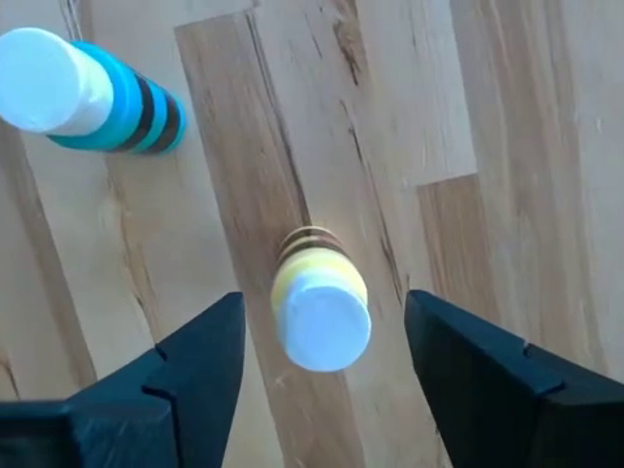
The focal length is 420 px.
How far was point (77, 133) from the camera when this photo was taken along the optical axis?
119mm

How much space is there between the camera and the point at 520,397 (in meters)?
0.06

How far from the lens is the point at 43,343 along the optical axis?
217 millimetres

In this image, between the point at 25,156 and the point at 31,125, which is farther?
the point at 25,156

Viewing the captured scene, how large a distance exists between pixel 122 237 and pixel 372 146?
0.442 feet

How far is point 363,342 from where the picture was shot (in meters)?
0.12

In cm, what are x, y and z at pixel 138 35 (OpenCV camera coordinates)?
(-8.4, -9.6, 19.8)

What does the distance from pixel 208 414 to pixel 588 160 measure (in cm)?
22.5

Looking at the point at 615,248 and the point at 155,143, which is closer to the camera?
the point at 155,143

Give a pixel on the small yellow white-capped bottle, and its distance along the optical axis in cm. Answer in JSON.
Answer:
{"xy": [316, 302], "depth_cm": 11.9}

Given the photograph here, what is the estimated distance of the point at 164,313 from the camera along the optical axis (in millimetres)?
218

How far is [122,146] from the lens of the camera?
0.15 m

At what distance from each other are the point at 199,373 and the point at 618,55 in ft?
0.81

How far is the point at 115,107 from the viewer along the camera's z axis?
127mm

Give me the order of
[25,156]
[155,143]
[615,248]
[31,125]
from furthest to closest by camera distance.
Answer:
1. [615,248]
2. [25,156]
3. [155,143]
4. [31,125]

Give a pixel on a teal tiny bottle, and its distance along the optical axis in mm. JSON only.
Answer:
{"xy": [77, 89], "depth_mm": 108}

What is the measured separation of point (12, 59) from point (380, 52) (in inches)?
6.11

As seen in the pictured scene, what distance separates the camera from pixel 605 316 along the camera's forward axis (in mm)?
229

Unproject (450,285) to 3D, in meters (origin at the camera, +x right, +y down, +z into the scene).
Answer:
(0.072, 0.027, 0.223)
